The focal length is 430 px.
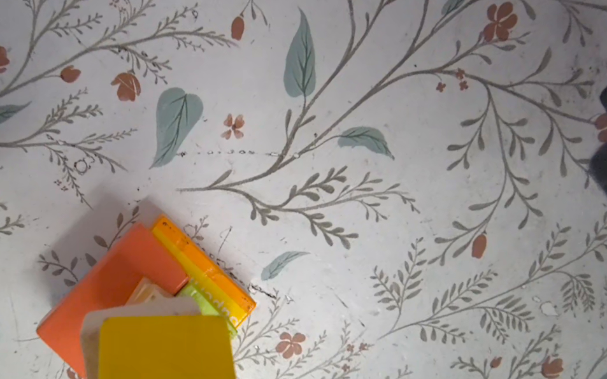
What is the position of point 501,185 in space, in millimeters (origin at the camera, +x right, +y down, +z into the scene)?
(88, 1, 248)

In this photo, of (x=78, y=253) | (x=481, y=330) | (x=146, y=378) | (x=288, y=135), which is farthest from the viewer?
(x=481, y=330)

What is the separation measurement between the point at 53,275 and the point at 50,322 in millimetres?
32

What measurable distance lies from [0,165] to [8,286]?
5.1 centimetres

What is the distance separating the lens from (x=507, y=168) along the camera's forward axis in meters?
0.248

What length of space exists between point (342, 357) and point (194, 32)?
161 mm

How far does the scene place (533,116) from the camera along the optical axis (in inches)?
9.85

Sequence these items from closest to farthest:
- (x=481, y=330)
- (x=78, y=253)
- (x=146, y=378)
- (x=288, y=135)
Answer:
(x=146, y=378)
(x=78, y=253)
(x=288, y=135)
(x=481, y=330)

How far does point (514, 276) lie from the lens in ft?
0.838

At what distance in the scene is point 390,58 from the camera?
222mm

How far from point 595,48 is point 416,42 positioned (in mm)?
85

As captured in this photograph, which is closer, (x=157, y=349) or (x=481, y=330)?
(x=157, y=349)

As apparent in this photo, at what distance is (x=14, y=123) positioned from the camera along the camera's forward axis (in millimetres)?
162

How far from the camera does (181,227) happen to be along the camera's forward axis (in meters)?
0.191

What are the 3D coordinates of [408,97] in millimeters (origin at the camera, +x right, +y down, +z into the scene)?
(43, -37, 227)

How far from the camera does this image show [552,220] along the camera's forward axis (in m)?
0.260

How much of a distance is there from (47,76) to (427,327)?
214 mm

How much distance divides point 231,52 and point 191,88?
2.2cm

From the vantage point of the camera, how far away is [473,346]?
0.251m

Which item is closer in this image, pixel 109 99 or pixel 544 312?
pixel 109 99

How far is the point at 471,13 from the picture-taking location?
23.5 cm

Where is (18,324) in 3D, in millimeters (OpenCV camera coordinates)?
(-128, 56, 165)

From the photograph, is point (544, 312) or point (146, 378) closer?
point (146, 378)
